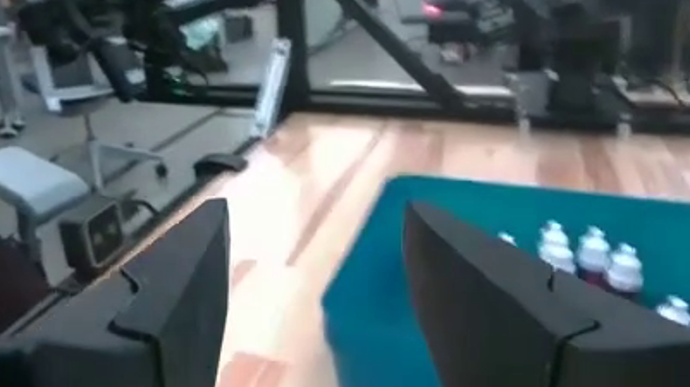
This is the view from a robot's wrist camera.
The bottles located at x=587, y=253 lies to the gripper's right.
